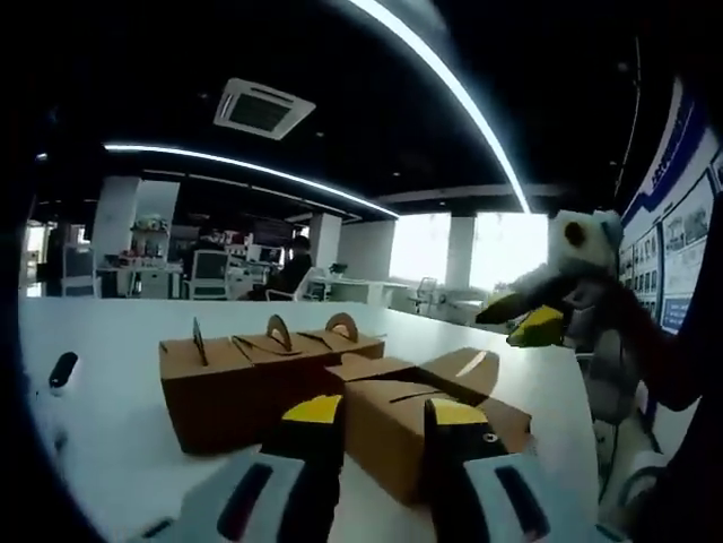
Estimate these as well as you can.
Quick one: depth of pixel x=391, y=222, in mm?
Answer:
5640 mm
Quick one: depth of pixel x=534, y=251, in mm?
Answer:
3874 mm
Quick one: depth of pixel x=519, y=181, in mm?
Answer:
2788 mm
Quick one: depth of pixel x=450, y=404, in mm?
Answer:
102 mm
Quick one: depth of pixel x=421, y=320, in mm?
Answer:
1032 mm
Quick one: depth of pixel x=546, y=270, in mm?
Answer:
215 mm
